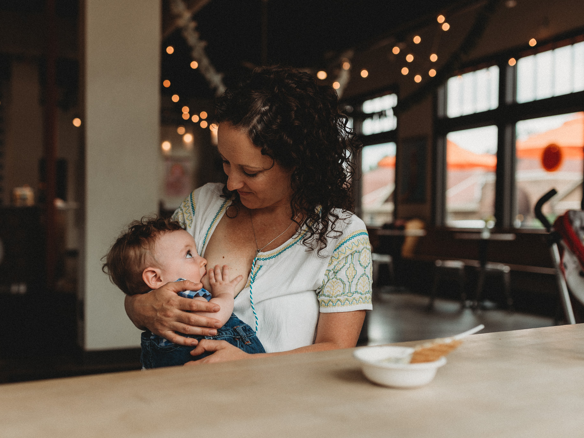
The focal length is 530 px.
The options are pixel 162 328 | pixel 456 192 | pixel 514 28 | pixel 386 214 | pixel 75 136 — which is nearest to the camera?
pixel 162 328

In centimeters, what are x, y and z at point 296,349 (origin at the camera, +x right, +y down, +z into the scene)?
(1, 32, 130)

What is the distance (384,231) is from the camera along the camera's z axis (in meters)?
8.89

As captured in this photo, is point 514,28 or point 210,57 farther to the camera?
point 210,57

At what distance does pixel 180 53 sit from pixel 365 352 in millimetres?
10901

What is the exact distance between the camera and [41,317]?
5976 mm

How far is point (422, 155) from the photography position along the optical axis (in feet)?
31.0

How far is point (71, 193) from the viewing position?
531 inches

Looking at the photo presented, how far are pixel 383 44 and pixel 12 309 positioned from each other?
292 inches

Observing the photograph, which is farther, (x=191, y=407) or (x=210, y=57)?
(x=210, y=57)

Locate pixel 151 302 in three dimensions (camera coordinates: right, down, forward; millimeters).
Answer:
(-367, 218, 1378)

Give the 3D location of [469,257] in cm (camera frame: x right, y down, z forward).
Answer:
(275, 59, 819)

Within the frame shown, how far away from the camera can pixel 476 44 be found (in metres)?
5.94

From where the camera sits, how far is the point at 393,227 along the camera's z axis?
9057mm

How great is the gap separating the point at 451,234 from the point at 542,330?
7465 millimetres

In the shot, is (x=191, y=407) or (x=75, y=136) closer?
(x=191, y=407)

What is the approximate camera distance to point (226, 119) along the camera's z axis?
4.65ft

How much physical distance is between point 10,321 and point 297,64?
718cm

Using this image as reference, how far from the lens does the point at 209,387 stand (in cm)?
85

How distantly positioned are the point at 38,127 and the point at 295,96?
35.8 ft

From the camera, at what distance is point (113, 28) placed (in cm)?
410

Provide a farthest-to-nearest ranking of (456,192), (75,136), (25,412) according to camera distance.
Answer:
(75,136), (456,192), (25,412)

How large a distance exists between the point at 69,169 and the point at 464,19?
32.8 feet
